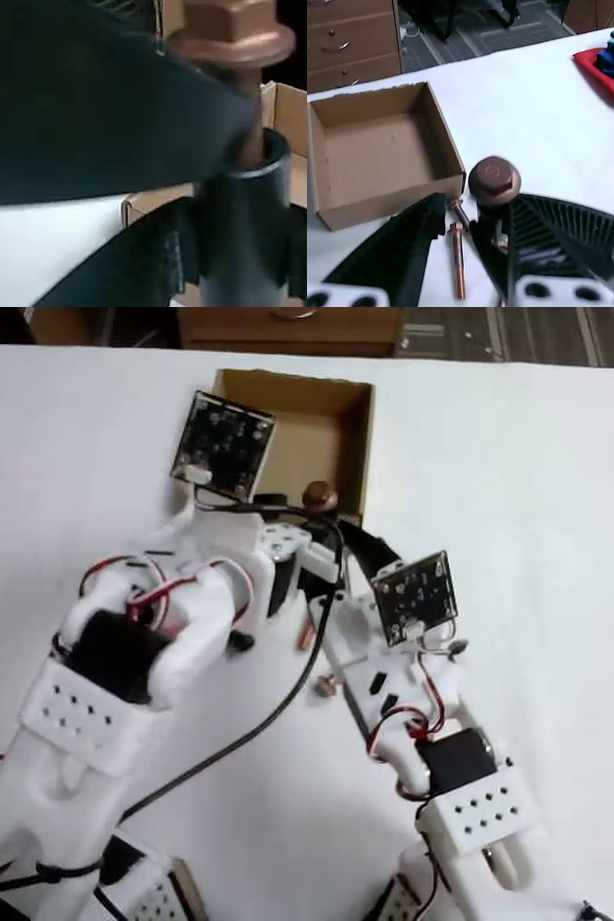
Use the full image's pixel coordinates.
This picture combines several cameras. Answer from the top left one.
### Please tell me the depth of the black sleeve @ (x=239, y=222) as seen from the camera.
4.7 inches

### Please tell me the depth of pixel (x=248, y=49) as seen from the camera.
4.1 inches

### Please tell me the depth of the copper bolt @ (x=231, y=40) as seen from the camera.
4.1 inches

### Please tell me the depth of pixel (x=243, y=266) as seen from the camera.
4.9 inches

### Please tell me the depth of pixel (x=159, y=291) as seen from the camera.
4.3 inches

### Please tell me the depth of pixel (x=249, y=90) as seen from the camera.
4.4 inches

